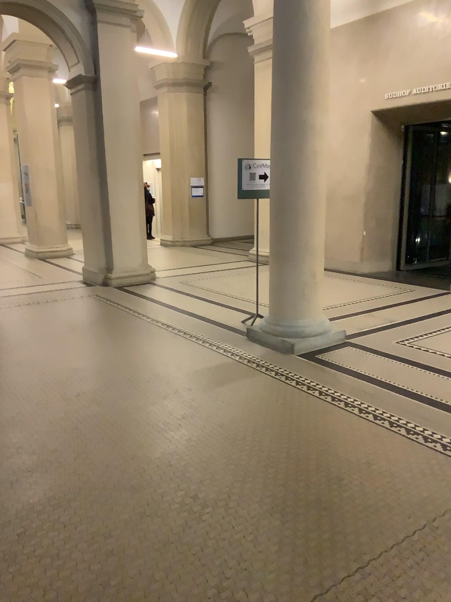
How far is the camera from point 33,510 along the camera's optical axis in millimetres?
2418

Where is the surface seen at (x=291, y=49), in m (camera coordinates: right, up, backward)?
(0.58, 2.12, -4.33)

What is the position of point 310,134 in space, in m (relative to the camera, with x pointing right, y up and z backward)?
(0.76, 1.43, -4.46)

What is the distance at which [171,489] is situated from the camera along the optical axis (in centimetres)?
258

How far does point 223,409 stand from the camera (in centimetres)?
351

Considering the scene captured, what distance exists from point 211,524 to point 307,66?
148 inches

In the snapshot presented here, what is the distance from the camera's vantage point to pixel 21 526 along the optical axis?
230 centimetres

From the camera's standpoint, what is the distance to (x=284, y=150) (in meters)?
4.57

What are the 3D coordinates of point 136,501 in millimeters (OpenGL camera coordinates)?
(-440, -1028, -2486)

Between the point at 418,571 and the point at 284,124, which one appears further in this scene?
the point at 284,124

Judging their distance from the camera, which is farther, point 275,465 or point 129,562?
point 275,465

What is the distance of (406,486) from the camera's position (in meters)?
2.56

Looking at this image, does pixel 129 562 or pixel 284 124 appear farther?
pixel 284 124

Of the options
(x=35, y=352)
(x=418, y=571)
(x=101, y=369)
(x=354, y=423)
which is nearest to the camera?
(x=418, y=571)

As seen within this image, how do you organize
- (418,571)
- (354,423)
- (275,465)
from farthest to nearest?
(354,423) > (275,465) > (418,571)

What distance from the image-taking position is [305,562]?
2072 mm

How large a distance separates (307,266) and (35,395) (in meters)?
2.63

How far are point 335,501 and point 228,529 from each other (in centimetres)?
57

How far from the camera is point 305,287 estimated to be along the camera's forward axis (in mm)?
4770

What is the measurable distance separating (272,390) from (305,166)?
2.04 meters

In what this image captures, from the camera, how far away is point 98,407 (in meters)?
3.55

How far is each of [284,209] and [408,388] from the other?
6.45 ft

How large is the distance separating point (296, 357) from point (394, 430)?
4.81ft
